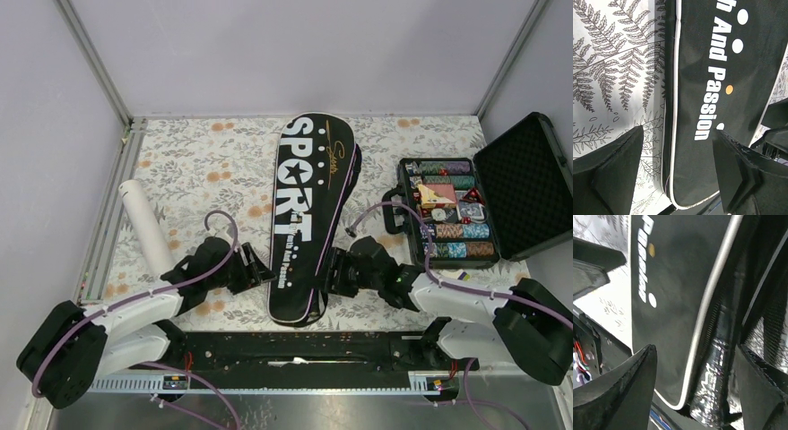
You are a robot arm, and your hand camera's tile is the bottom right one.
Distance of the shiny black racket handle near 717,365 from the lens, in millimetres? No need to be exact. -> 162 mm
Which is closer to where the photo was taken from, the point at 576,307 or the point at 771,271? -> The point at 771,271
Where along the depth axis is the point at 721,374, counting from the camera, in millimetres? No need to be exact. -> 167 mm
